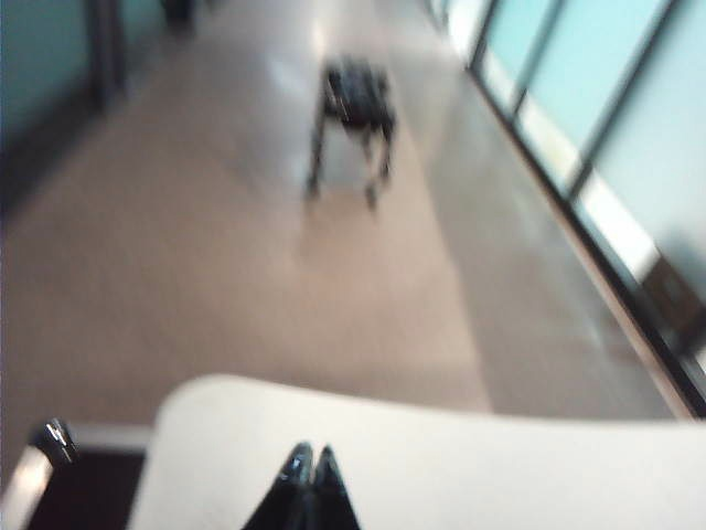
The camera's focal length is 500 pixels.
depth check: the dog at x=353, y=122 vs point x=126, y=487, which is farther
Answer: Of the dog at x=353, y=122 and point x=126, y=487, the more distant from the viewpoint is the dog at x=353, y=122.
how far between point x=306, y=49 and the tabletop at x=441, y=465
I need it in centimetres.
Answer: The 3D distance between point x=306, y=49 and the tabletop at x=441, y=465 comes to 406.5 centimetres.
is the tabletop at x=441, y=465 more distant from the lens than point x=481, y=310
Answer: No
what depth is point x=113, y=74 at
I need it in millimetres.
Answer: Along the camera's viewing axis, point x=113, y=74 is 2431 millimetres out.
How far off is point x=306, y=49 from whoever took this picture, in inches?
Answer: From the lens, point x=306, y=49 is about 157.0 inches away.
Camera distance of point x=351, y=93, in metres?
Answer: In camera coordinates, point x=351, y=93 has a depth of 2.220 metres.
